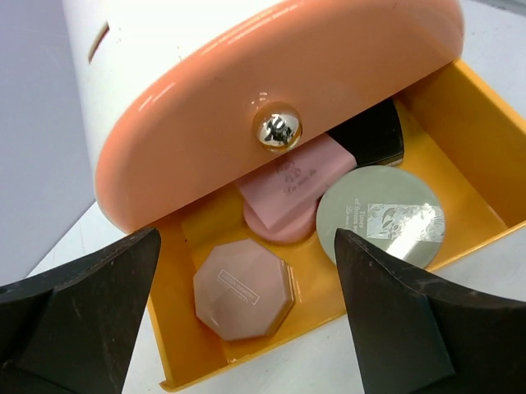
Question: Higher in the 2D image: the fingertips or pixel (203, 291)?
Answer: the fingertips

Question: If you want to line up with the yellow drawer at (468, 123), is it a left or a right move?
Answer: right

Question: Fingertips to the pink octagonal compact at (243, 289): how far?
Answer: 68 mm

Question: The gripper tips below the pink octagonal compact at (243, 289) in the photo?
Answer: no

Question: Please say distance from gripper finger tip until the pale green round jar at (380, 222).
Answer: 93 mm

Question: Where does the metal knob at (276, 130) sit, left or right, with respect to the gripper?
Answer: right

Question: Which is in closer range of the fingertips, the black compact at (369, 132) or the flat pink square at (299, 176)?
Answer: the flat pink square

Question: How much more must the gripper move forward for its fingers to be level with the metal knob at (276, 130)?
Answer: 34 mm

